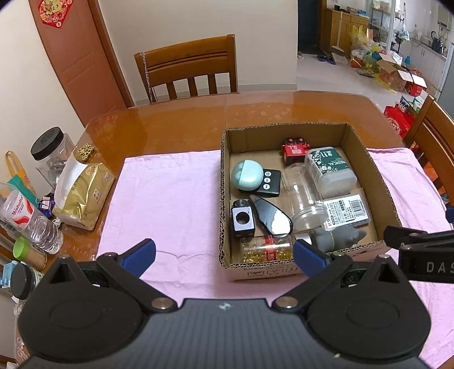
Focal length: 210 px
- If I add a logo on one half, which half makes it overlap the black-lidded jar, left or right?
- Left.
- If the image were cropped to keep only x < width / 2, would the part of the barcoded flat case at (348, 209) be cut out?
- Yes.
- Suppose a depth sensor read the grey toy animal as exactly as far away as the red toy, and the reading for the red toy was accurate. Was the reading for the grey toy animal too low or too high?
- Too high.
